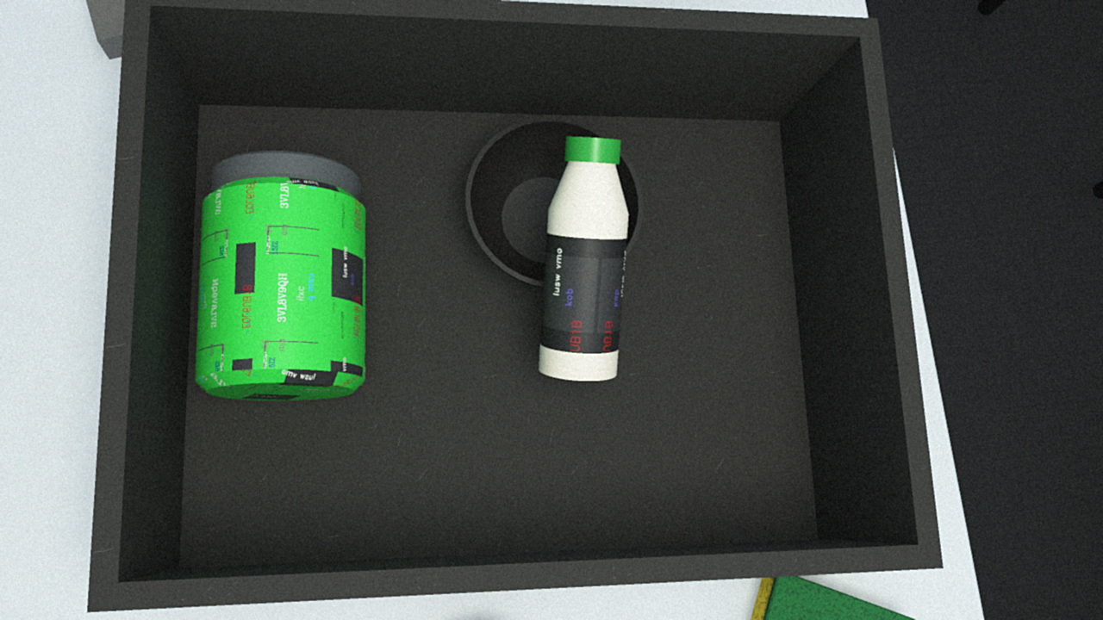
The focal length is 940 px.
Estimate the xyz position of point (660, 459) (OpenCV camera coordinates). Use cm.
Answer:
(6.7, 9.2, 57.7)

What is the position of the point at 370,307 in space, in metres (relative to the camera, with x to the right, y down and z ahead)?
(-0.110, -0.001, 0.570)

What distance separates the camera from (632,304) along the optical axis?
596 millimetres

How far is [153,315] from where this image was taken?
1.545 feet

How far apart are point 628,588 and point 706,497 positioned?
7.3 cm

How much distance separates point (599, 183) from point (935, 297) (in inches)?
47.49

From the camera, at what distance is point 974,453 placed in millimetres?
1498

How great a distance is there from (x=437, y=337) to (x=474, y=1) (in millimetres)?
197

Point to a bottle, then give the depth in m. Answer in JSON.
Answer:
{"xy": [584, 264], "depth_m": 0.503}

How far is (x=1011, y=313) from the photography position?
61.43 inches

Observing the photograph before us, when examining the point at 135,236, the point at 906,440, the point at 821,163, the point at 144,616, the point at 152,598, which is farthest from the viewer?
the point at 821,163

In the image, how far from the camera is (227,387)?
1.579ft

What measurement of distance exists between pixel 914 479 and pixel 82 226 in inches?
19.17

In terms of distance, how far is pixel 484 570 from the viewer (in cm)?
43.4

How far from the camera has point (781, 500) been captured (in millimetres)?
583

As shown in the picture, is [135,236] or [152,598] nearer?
[152,598]

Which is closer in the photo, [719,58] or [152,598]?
[152,598]

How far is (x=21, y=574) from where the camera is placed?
51.3cm
